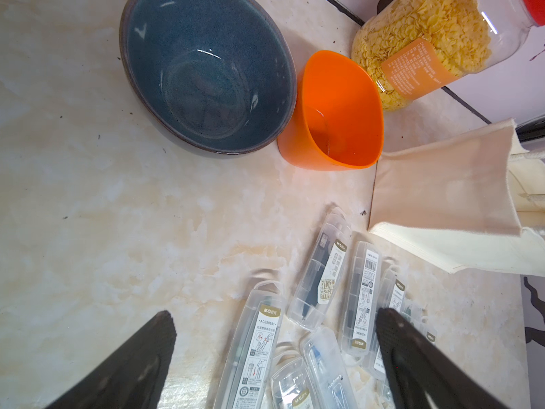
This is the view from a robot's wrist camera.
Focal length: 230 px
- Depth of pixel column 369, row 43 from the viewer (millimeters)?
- The camera is 313 millimeters from pixel column 369, row 43.
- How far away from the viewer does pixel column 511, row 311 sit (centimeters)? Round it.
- It's 54 centimeters away.
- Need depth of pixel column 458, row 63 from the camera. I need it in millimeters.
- 260 millimeters, roughly.
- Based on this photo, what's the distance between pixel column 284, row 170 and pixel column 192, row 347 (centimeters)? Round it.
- It's about 19 centimeters.
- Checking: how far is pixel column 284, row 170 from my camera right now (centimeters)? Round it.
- Around 27 centimeters.
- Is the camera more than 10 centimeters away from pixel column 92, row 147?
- Yes
